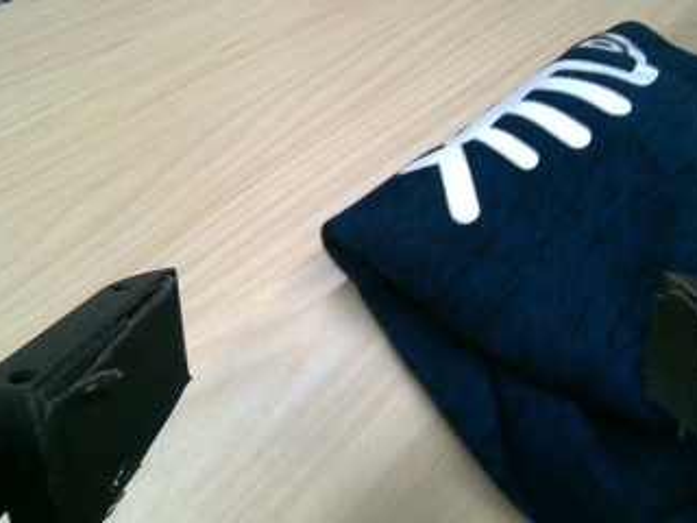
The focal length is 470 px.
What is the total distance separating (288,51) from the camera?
287mm

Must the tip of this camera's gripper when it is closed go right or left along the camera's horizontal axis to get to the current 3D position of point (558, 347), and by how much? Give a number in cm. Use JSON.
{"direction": "right", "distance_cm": 4.8}

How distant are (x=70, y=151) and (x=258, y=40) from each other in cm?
12.8

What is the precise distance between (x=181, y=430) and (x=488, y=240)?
12.0 cm

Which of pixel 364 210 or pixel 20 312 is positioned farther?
pixel 20 312

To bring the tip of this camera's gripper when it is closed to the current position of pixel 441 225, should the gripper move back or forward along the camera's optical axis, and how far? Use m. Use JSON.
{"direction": "forward", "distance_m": 0.043}

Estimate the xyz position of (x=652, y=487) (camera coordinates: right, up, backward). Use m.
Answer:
(0.083, -0.062, -0.124)

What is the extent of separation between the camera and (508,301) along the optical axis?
0.476 feet

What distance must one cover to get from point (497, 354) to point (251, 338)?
0.291 ft

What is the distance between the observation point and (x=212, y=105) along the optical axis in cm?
26.1

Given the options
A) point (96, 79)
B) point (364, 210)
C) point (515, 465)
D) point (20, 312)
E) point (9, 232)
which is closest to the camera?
point (515, 465)

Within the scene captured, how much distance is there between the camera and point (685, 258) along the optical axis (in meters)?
0.143

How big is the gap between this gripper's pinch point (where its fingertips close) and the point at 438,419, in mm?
63

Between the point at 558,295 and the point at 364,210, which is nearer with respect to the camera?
the point at 558,295

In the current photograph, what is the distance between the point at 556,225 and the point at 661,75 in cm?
9.4

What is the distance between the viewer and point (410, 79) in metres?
0.262

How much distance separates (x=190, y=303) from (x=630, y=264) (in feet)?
0.519

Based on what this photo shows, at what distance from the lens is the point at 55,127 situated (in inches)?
10.21

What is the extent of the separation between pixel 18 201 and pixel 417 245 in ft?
0.635

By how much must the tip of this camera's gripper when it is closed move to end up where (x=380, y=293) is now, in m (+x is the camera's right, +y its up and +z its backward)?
(-0.003, -0.004, -0.064)

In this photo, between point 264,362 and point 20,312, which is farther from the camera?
point 20,312

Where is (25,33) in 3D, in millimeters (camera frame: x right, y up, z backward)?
(-212, 150, -320)

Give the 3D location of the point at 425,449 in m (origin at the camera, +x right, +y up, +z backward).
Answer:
(0.025, -0.060, -0.150)

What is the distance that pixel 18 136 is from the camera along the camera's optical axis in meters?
0.257

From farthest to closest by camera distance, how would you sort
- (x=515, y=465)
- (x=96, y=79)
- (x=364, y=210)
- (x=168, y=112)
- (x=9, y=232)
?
(x=96, y=79) → (x=168, y=112) → (x=9, y=232) → (x=364, y=210) → (x=515, y=465)

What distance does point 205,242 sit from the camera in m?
0.206

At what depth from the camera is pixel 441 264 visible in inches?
6.00
